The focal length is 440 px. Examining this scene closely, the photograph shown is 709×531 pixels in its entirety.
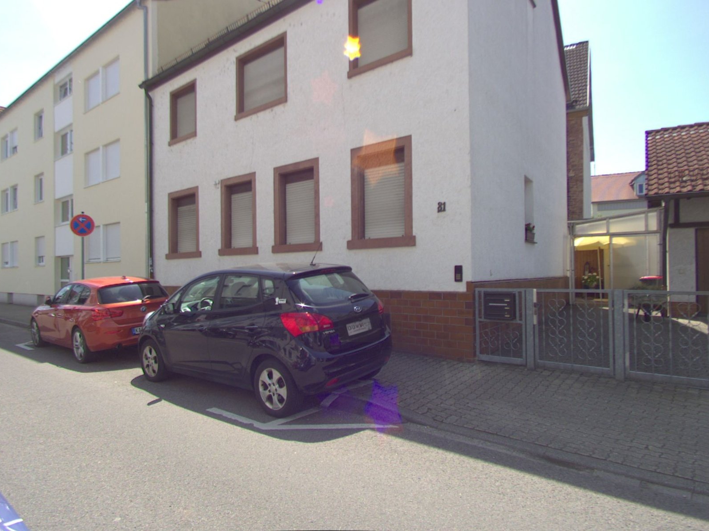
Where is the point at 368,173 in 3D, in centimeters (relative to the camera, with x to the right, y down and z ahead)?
(26, -167, 830)

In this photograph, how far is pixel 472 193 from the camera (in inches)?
274

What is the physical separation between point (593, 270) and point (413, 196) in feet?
41.8

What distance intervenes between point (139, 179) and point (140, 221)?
1.27 meters

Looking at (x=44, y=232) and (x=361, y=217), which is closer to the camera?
(x=361, y=217)

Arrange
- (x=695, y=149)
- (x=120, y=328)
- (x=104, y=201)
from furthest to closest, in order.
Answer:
(x=104, y=201), (x=695, y=149), (x=120, y=328)

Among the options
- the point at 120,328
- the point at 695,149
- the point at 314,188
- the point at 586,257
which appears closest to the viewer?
the point at 120,328

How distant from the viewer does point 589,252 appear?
57.4 ft

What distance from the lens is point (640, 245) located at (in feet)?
46.1

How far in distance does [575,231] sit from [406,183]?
9926mm

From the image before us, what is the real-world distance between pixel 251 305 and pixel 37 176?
1948cm

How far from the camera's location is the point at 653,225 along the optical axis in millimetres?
13872

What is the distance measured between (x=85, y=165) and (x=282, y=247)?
11.4 metres

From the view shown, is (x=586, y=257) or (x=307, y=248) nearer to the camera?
(x=307, y=248)

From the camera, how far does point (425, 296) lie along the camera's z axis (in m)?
7.28

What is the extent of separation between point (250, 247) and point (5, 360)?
16.5 ft

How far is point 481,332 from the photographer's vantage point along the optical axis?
6845 mm

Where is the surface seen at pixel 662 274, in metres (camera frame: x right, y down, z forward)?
(9.16, 0.27, 13.78)

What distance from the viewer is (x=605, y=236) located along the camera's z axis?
14.8m

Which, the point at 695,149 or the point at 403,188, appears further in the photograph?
the point at 695,149

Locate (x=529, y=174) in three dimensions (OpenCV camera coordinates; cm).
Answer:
(398, -203, 1037)

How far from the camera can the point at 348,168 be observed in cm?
838

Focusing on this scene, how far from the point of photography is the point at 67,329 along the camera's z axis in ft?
25.3
